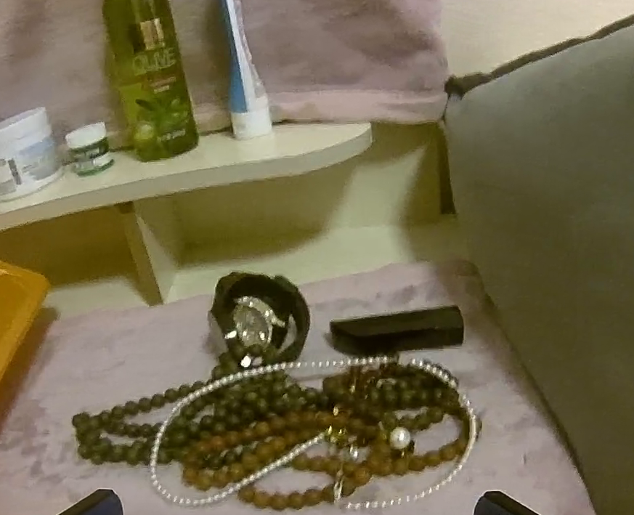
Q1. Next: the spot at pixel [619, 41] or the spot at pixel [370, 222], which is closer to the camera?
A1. The spot at pixel [619, 41]

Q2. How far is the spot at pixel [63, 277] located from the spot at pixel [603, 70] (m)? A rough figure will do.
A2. ~0.45 metres

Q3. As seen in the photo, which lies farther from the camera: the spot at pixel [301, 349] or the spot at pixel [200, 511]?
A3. The spot at pixel [301, 349]

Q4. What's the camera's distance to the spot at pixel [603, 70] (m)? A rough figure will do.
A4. ~0.23 metres

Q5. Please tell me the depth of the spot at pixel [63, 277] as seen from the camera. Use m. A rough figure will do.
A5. ~0.47 metres

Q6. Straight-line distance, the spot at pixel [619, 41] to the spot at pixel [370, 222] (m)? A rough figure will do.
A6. ~0.27 metres

